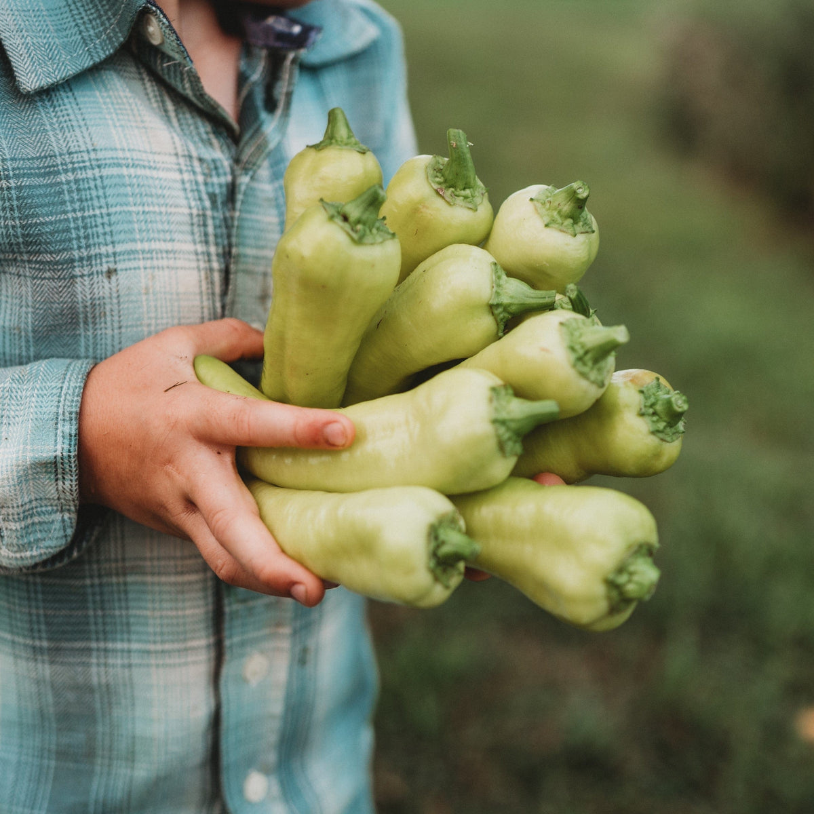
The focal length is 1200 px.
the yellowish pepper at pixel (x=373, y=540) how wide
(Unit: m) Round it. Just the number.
0.04

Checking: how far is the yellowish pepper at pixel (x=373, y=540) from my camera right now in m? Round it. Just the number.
0.45

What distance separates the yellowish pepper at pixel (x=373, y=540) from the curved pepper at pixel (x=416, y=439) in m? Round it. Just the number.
0.05

